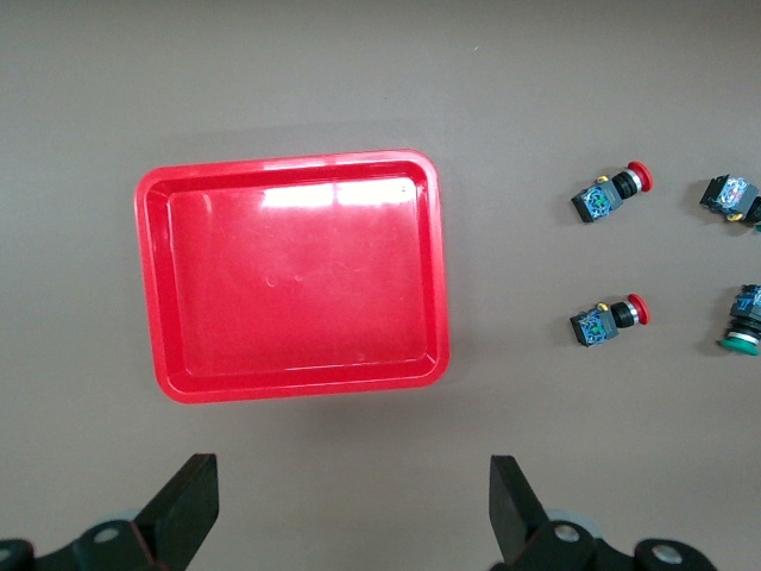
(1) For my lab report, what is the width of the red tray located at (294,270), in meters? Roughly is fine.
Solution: 0.33 m
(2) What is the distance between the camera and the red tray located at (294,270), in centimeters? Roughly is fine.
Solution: 54 cm
